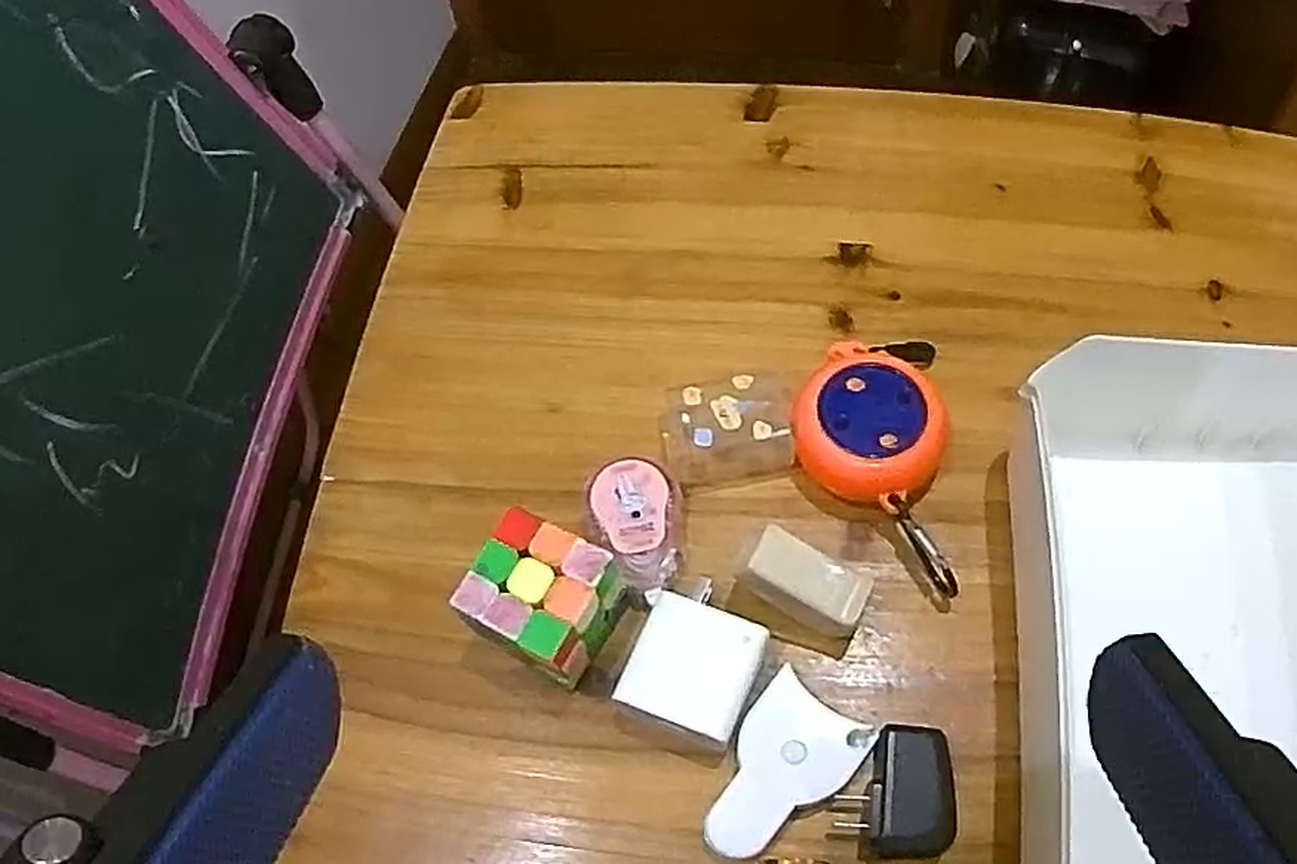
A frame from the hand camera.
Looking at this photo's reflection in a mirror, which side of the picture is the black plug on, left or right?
left
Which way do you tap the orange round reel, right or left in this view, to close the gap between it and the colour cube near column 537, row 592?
left
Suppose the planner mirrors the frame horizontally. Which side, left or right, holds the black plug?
left
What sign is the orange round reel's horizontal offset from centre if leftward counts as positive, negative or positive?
negative
